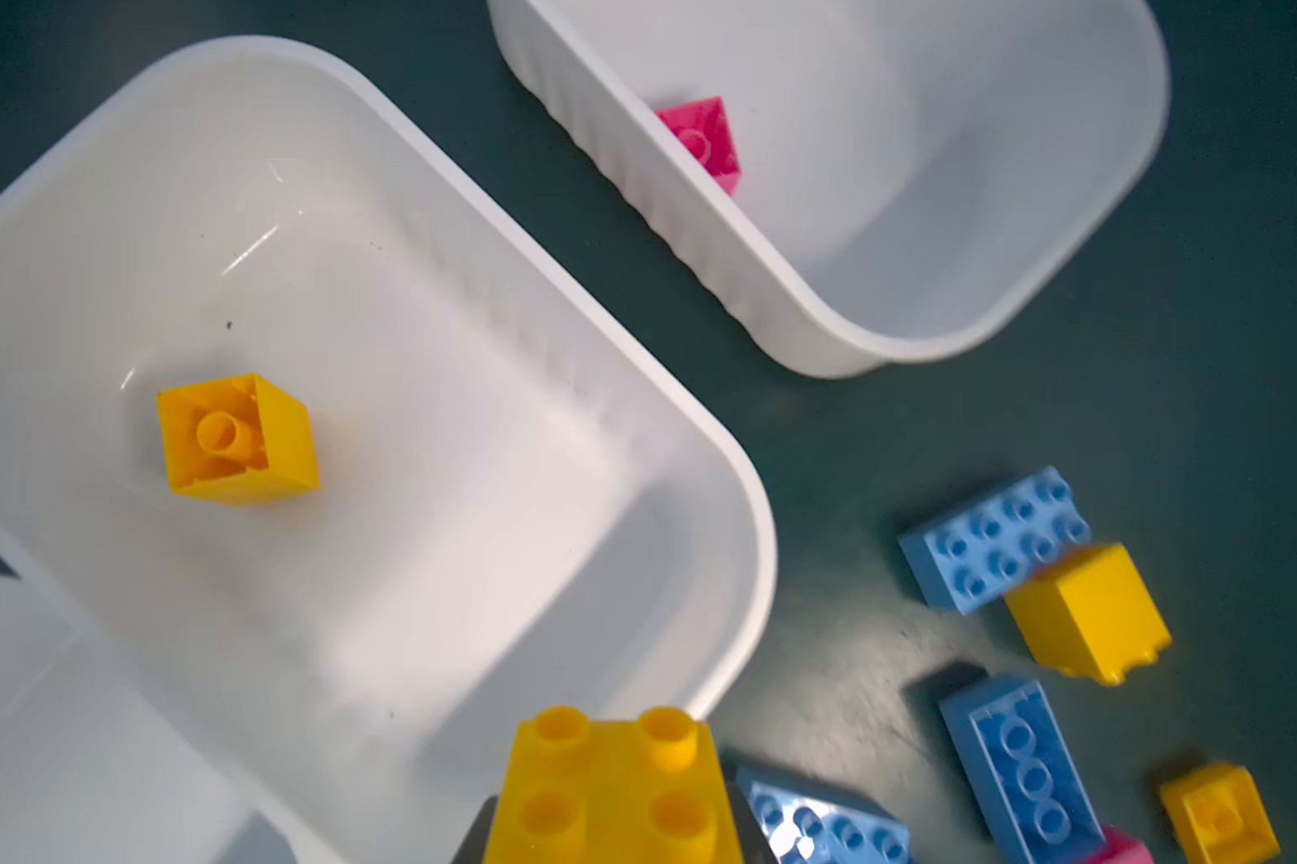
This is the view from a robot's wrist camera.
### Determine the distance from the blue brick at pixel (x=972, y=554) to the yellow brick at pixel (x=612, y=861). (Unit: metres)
Roughly 0.214 m.

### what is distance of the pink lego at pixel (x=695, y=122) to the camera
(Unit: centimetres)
Depth: 22.3 cm.

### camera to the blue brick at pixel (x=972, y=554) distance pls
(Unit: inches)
8.8 in.

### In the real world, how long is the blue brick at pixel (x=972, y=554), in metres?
0.068 m, roughly.

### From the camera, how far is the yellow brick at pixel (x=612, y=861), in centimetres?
6.8 cm from the camera.

